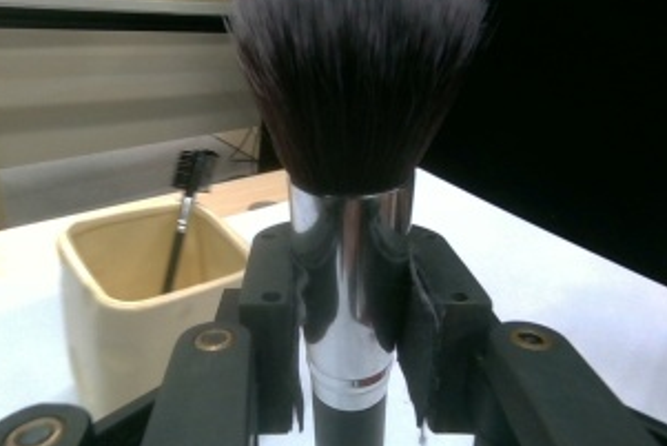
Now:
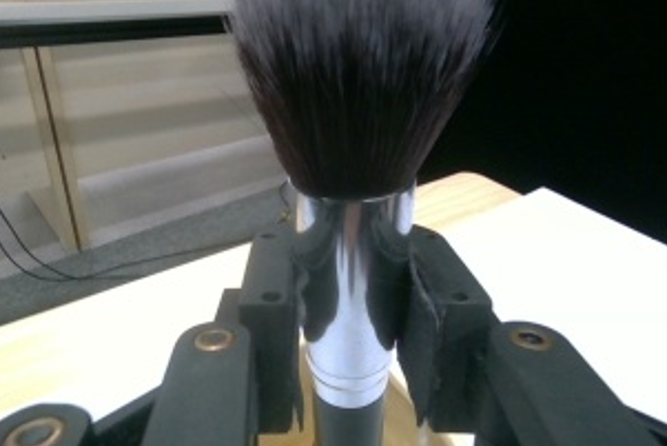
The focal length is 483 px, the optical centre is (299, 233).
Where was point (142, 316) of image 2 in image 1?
[48, 247]
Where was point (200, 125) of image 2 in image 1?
[128, 123]
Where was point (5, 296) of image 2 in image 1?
out of view
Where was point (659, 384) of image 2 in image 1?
hidden
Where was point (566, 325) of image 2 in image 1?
hidden
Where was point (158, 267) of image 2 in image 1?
hidden
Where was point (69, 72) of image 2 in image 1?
out of view
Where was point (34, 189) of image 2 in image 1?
out of view
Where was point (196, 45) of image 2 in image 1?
[125, 44]
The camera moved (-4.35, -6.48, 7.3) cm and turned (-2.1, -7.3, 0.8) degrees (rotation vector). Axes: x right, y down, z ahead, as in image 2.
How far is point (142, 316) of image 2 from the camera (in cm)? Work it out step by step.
In image 1: (48, 247)
Lens distortion: small
Corrected for the turn = (48, 247) rotated by (2.1, 7.3, -0.8) degrees = (122, 232)
Shift in y = 232 - 316 = -84 px
Pixels from centre = 232 - 233 = -1 px
Depth = (focal length × move down - pixels from centre × move ahead) / shift = (483 × (-6.48) - (-1) × 7.3) / (-84) = (-3129.84 - (-7.3)) / (-84) = -3122.54 / (-84) = 37.2 cm
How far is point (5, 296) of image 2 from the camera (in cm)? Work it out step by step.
In image 1: out of view, so can't triangulate
Depth ≈ 131.1 cm
